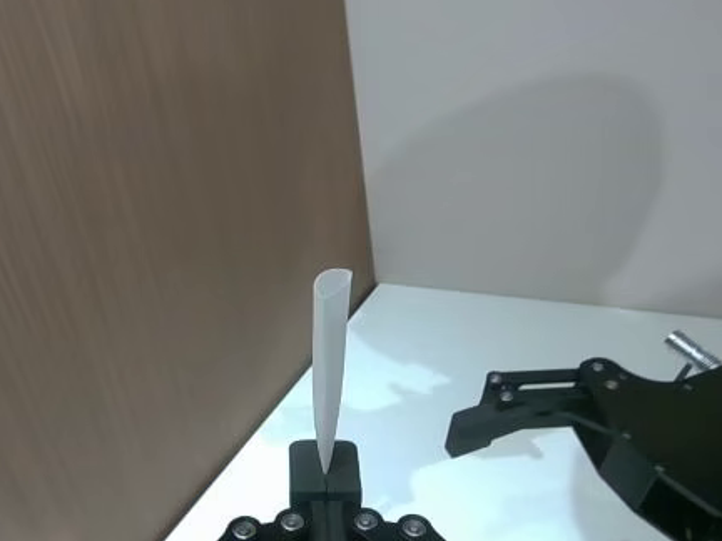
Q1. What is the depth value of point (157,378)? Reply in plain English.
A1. The distance from the camera to point (157,378) is 49.6 centimetres.

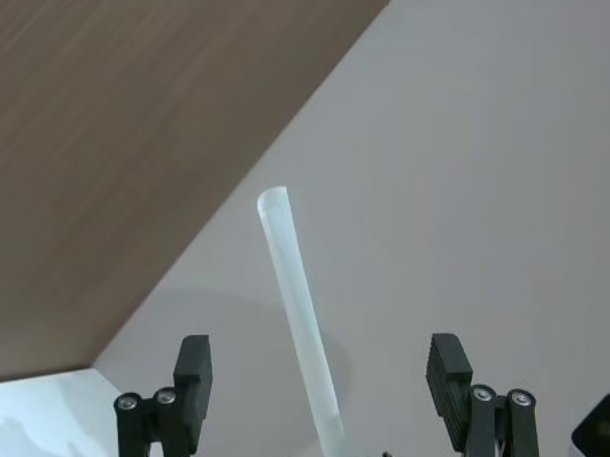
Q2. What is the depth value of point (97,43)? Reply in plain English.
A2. The distance from the camera to point (97,43) is 36.5 centimetres.

